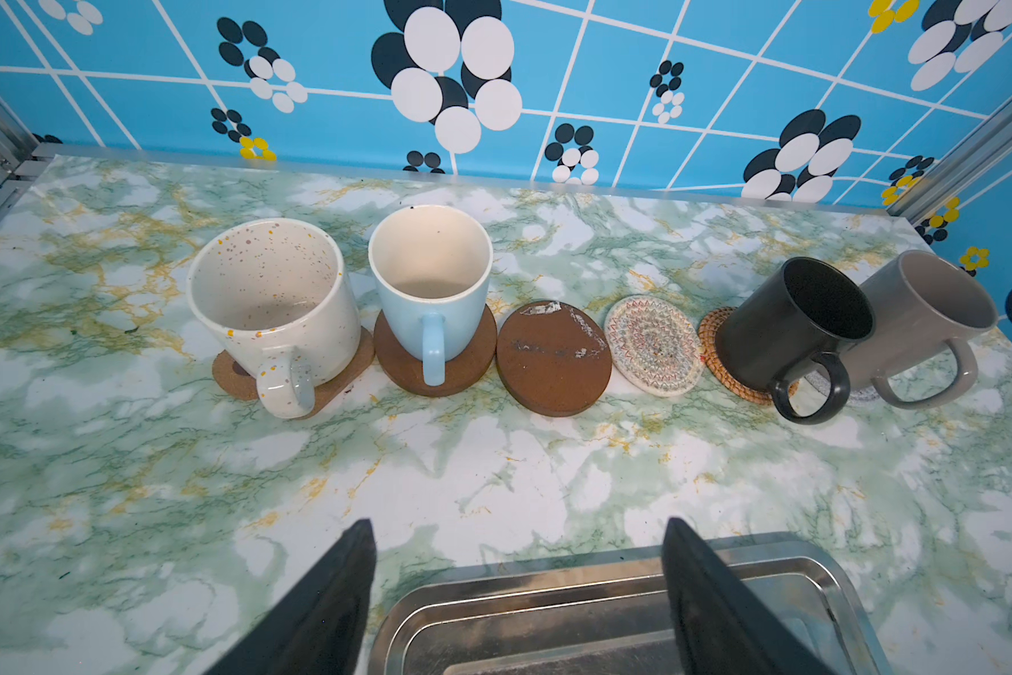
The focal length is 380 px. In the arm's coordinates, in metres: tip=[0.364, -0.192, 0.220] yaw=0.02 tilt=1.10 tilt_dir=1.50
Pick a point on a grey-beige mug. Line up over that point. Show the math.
Grey-beige mug: at (940, 320)
Going straight down, the gripper lands at: (462, 586)
Offset right in the picture ≈ 0.360 m
Offset up in the picture ≈ 0.159 m
Picture right, in the arm's axes = (cos(yaw), sin(yaw)) = (cos(0.02), sin(0.02)) = (1.000, 0.020)
Picture up, in the arm's axes = (-sin(yaw), cos(yaw)) = (-0.020, 1.000)
Move = offset right * picture right + offset up * picture up = 0.360 * (1.000, 0.020) + 0.159 * (-0.020, 1.000) = (0.357, 0.166) m
Target = tip + move = (0.364, -0.192) + (0.357, 0.166) = (0.721, -0.026) m
Length of the move = sqrt(0.357^2 + 0.166^2) = 0.394 m
Lined up before moving (within 0.02 m)? 0.394 >= 0.02, so no
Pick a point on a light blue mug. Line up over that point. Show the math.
Light blue mug: at (430, 248)
Going straight down, the gripper lands at: (462, 586)
Offset right in the picture ≈ -0.044 m
Offset up in the picture ≈ 0.206 m
Picture right, in the arm's axes = (cos(yaw), sin(yaw)) = (cos(0.02), sin(0.02)) = (1.000, 0.020)
Picture up, in the arm's axes = (-sin(yaw), cos(yaw)) = (-0.020, 1.000)
Move = offset right * picture right + offset up * picture up = -0.044 * (1.000, 0.020) + 0.206 * (-0.020, 1.000) = (-0.048, 0.205) m
Target = tip + move = (0.364, -0.192) + (-0.048, 0.205) = (0.316, 0.013) m
Length of the move = sqrt((-0.048)^2 + 0.205^2) = 0.211 m
Lined up before moving (within 0.02 m)? 0.211 >= 0.02, so no
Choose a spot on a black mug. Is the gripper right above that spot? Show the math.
Black mug: at (822, 301)
Going straight down, the gripper lands at: (462, 586)
Offset right in the picture ≈ 0.312 m
Offset up in the picture ≈ 0.203 m
Picture right, in the arm's axes = (cos(yaw), sin(yaw)) = (cos(0.02), sin(0.02)) = (1.000, 0.020)
Picture up, in the arm's axes = (-sin(yaw), cos(yaw)) = (-0.020, 1.000)
Move = offset right * picture right + offset up * picture up = 0.312 * (1.000, 0.020) + 0.203 * (-0.020, 1.000) = (0.308, 0.209) m
Target = tip + move = (0.364, -0.192) + (0.308, 0.209) = (0.672, 0.017) m
Length of the move = sqrt(0.308^2 + 0.209^2) = 0.372 m
Lined up (within 0.02 m)? 0.372 >= 0.02, so no
